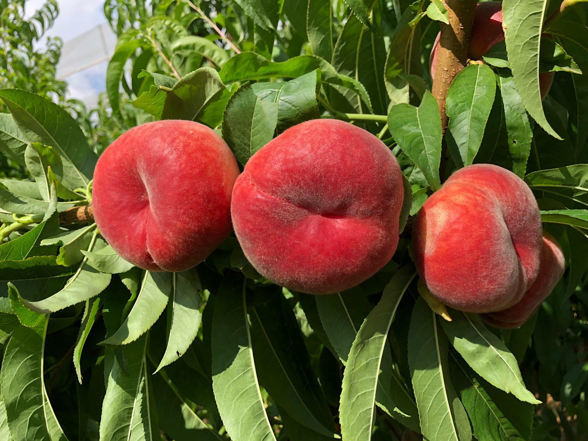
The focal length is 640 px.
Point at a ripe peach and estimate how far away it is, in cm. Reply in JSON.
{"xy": [319, 206], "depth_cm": 26.5}
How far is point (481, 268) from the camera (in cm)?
27.1
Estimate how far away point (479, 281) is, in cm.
27.2
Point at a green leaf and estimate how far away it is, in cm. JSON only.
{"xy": [287, 366], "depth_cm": 34.4}
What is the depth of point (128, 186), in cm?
29.0
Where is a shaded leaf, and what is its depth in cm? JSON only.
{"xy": [182, 316], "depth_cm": 30.9}
